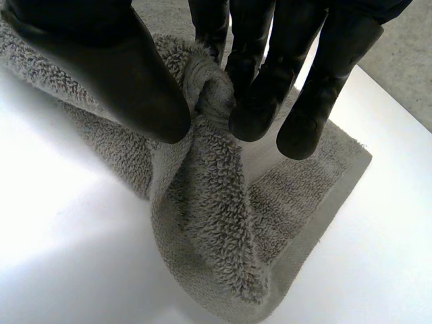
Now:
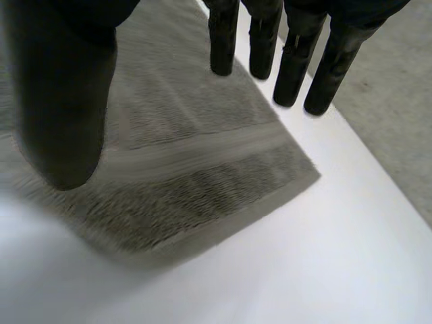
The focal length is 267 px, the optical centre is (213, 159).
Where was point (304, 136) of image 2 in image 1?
[378, 144]
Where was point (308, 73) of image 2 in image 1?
[368, 75]
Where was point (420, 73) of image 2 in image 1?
out of view
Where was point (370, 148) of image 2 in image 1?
out of view
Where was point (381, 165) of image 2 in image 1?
out of view
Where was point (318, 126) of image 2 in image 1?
[392, 132]
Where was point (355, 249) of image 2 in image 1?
out of view
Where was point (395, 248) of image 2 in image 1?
out of view
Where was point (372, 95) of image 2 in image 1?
out of view
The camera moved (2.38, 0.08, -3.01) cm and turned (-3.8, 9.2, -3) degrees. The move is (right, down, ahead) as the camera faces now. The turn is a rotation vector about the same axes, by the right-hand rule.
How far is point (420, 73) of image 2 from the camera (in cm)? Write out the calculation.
Match in image 1: out of view, so can't triangulate
Depth: about 49.6 cm
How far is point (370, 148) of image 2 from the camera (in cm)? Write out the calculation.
Match in image 1: out of view, so can't triangulate
Depth: about 58.2 cm
